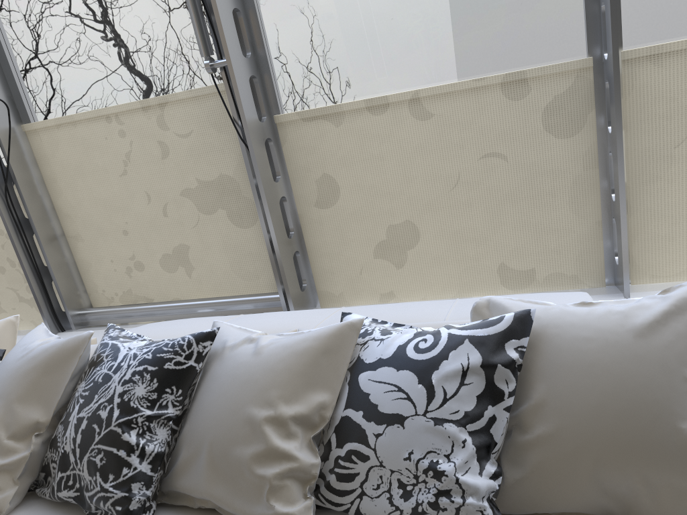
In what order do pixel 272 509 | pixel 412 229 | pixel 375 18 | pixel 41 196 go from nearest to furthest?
pixel 272 509, pixel 375 18, pixel 412 229, pixel 41 196

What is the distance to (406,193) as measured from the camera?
2.86 metres

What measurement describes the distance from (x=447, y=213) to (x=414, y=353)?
1.50 meters

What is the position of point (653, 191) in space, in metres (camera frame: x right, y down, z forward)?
(1.34, -0.29, 2.58)

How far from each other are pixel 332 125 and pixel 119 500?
188 cm

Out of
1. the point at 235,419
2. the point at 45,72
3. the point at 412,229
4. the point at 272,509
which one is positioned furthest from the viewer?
the point at 45,72

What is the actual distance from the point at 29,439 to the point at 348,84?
6.42 ft

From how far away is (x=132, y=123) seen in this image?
309 cm

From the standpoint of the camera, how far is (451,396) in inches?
53.2

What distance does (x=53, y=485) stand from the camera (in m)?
1.66

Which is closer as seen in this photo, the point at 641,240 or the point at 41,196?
the point at 641,240

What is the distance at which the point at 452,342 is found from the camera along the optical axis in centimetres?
143

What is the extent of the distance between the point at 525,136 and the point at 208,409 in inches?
71.8

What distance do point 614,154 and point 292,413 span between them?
68.0 inches

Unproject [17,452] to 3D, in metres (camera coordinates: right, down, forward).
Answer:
(-0.94, 0.56, 1.71)

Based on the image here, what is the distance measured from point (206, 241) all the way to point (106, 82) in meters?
0.97

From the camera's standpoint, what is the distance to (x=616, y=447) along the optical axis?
1.27 metres

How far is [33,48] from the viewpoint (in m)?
3.15

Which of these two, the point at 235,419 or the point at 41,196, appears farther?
the point at 41,196

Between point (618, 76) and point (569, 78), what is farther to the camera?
point (569, 78)

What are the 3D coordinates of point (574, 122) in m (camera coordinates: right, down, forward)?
(0.99, -0.58, 2.55)

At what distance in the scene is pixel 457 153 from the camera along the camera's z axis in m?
2.72

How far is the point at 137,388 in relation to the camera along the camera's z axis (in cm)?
162
